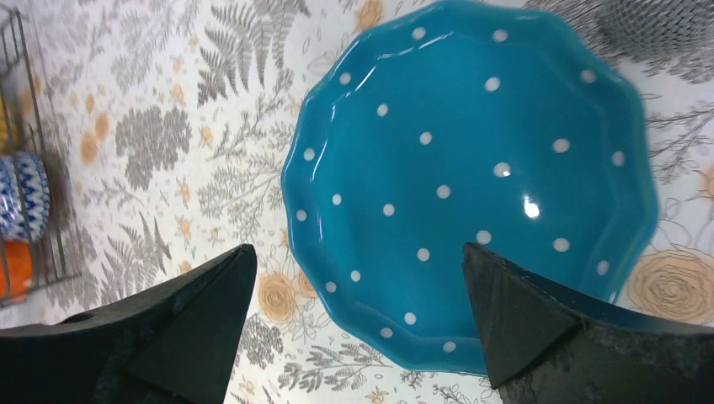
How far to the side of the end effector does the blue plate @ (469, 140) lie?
right 2.4 in
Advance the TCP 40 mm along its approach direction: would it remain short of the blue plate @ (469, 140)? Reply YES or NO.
YES
